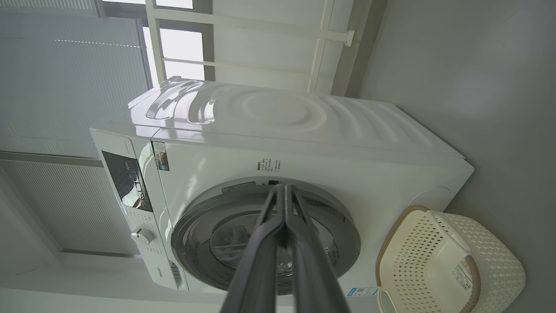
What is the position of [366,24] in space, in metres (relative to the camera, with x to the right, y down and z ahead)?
(0.418, -0.692, 0.967)

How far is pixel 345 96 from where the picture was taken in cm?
116.6

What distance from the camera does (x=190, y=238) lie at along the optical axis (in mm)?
509

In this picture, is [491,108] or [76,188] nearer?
[491,108]

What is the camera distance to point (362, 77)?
43.44 inches

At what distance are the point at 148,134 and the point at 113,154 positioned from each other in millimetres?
98

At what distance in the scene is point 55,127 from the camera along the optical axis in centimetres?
179.6

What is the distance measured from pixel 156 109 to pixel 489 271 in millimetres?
744

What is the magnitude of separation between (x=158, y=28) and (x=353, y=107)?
1126mm

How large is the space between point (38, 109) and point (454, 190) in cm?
277.2

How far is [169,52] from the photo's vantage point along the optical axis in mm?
1263

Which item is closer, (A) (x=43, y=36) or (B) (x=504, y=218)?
(B) (x=504, y=218)

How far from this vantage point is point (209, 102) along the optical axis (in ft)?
1.961

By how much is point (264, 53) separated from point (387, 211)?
3.672ft

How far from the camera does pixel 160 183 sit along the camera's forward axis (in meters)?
0.463

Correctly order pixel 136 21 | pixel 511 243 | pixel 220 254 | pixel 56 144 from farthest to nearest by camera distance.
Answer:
1. pixel 56 144
2. pixel 136 21
3. pixel 220 254
4. pixel 511 243

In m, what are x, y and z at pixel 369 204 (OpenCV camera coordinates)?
(0.228, 0.075, 0.518)

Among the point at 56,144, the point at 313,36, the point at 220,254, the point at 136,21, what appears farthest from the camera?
the point at 56,144

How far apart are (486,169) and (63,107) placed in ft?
8.528

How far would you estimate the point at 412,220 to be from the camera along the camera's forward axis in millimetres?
530

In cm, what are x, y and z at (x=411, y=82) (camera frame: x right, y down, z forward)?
(47.5, -32.3, 73.8)

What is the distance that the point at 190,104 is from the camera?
566 mm

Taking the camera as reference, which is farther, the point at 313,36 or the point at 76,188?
the point at 76,188
